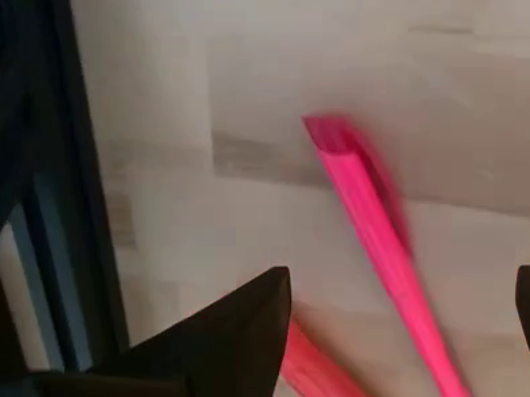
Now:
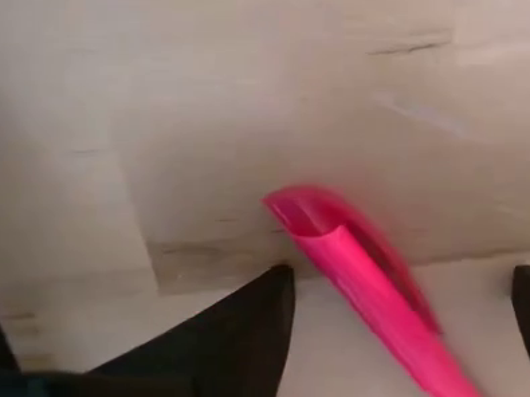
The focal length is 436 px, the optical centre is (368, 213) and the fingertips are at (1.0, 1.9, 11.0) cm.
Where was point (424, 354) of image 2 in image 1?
[397, 273]
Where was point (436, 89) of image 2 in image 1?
[454, 66]
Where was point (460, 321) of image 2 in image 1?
[429, 249]
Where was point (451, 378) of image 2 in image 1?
[414, 299]
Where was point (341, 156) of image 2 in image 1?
[368, 99]
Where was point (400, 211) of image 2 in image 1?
[403, 152]
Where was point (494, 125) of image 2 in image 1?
[492, 104]
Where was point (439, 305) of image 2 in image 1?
[415, 233]
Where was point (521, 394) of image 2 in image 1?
[464, 324]
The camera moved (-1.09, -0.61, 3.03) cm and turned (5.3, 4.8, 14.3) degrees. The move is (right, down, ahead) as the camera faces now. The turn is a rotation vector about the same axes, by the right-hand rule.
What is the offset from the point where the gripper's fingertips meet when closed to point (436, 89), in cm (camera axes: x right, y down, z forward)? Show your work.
Match in image 1: (454, 66)
Lens distortion: small
Without the rotation = (454, 66) rotated by (-5.3, -4.8, -14.3) degrees = (383, 99)
Disparity in x = 383 - 436 = -53 px
Pixels from centre = 383 - 368 = 15 px
Depth = (focal length * move right - pixels from centre * move ahead) / disparity = (436 * (-1.09) - 15 * 3.03) / (-53) = (-475.24 - 45.45) / (-53) = -520.69 / (-53) = 9.8 cm
Right of the camera = (x - centre x) * depth / focal length = (436 - 368) * 9.8 / 436 = 1.5 cm
Down from the camera = (y - centre y) * depth / focal length = (89 - 213) * 9.8 / 436 = -2.8 cm
From the fingertips = (right, down, depth) - fingertips = (1.5, -2.8, 9.8) - (1.0, 1.9, 11.0) = (0.5, -4.7, -1.2) cm
Between the fingers? no
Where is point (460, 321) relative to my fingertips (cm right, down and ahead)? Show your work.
Match in image 1: (429, 249)
Lens distortion: small
Without the rotation = (429, 249) rotated by (-5.3, -4.8, -14.3) degrees = (405, 277)
Disparity in x = 405 - 460 = -55 px
Pixels from centre = 405 - 368 = 37 px
Depth = (focal length * move right - pixels from centre * move ahead) / disparity = (436 * (-1.09) - 37 * 3.03) / (-55) = (-475.24 - 112.11) / (-55) = -587.35 / (-55) = 10.7 cm
Right of the camera = (x - centre x) * depth / focal length = (460 - 368) * 10.7 / 436 = 2.3 cm
Down from the camera = (y - centre y) * depth / focal length = (321 - 213) * 10.7 / 436 = 2.7 cm
From the fingertips = (right, down, depth) - fingertips = (2.3, 2.7, 10.7) - (1.0, 1.9, 11.0) = (1.3, 0.8, -0.3) cm
Between the fingers? yes
